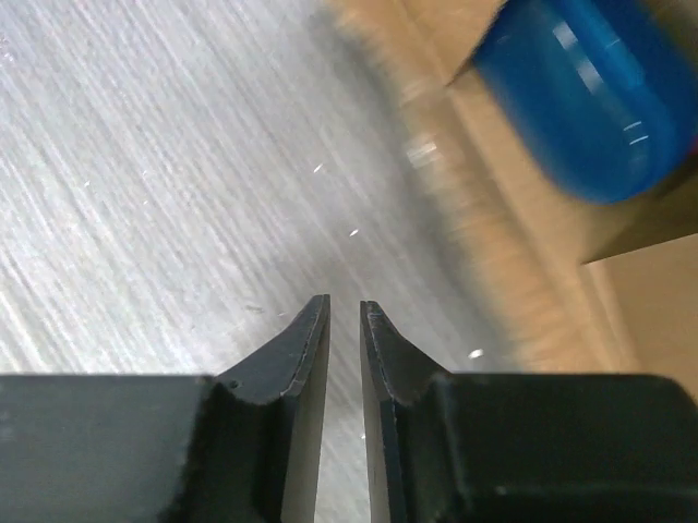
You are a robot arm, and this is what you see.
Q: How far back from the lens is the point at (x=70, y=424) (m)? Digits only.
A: 0.032
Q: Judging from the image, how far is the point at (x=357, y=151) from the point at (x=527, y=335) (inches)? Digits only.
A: 4.6
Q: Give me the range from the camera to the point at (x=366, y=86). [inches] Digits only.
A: 8.2
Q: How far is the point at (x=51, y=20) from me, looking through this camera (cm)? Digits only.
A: 19.4
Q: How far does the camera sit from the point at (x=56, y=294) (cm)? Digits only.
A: 18.1
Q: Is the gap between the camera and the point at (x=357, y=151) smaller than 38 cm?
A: yep
